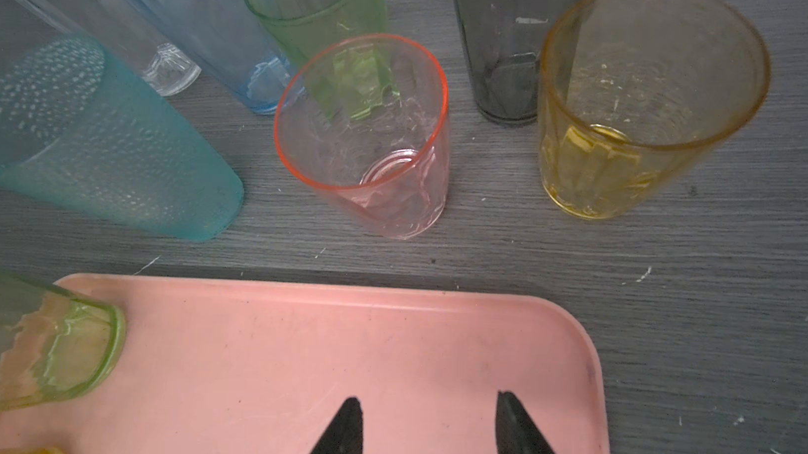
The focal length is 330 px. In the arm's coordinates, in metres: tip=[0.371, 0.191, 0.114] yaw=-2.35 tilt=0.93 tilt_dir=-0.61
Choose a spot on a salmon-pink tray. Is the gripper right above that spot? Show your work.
Salmon-pink tray: pixel (197, 430)
Going straight down, the gripper lands at: (466, 396)
Gap right in the image ≈ -0.160 m
Gap up in the image ≈ -0.017 m
Image right, in the arm's axes = (cos(yaw), sin(yaw)) = (cos(-2.35), sin(-2.35)) = (-0.703, -0.711)
Image up, in the arm's axes = (-sin(yaw), cos(yaw)) = (0.711, -0.703)
Move = gap right × image right + gap up × image up = -0.160 × (-0.703, -0.711) + (-0.017) × (0.711, -0.703) = (0.100, 0.126) m
Goal = tip + move = (0.371, 0.191) + (0.100, 0.126) = (0.471, 0.317) m
Distance to move = √(0.100² + 0.126²) = 0.161 m
Lined up (within 0.02 m)? 0.161 ≥ 0.02, so no
